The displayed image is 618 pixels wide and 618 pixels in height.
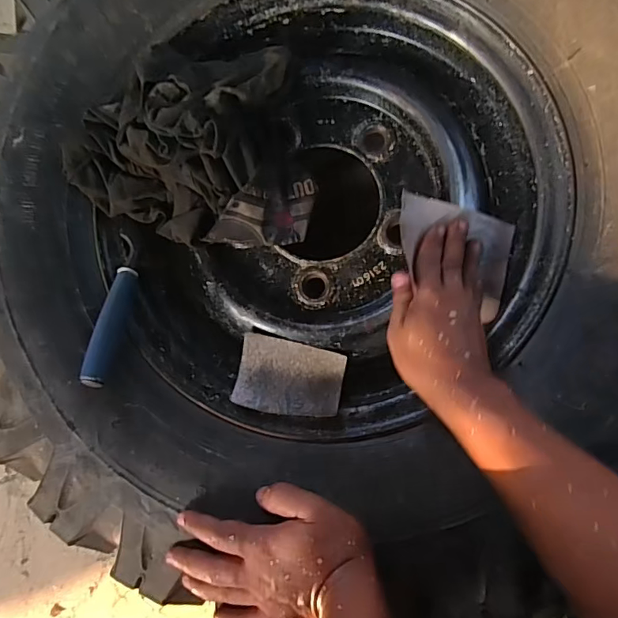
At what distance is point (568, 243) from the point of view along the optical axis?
40.7cm

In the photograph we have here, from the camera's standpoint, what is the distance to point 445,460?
1.279ft

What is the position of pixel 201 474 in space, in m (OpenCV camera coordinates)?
(-0.093, 0.143, 0.406)

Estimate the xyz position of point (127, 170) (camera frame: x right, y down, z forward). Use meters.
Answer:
(-0.171, -0.131, 0.444)

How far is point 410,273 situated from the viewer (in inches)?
15.62

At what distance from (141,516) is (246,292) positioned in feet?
0.724

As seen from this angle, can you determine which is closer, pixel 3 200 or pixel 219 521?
pixel 219 521

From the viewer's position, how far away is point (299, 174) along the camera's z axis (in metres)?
0.457

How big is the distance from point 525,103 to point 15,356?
1.713 feet

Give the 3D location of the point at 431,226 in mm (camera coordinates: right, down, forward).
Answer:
(109, -74, 420)

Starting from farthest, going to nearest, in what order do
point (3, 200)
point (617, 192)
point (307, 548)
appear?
1. point (3, 200)
2. point (617, 192)
3. point (307, 548)

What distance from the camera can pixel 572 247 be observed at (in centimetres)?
40.5

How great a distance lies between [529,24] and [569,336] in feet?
0.917

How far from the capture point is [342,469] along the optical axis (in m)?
0.398

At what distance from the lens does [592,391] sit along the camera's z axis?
36.5 centimetres

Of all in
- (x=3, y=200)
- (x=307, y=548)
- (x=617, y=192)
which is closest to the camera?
(x=307, y=548)

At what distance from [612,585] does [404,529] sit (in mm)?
158

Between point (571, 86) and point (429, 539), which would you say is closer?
point (429, 539)

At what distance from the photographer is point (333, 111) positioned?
18.73 inches

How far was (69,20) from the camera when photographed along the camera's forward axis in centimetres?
45.6

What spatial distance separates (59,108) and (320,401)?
1.232ft

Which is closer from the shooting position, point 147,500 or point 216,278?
point 147,500

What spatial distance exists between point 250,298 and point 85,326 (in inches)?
6.08
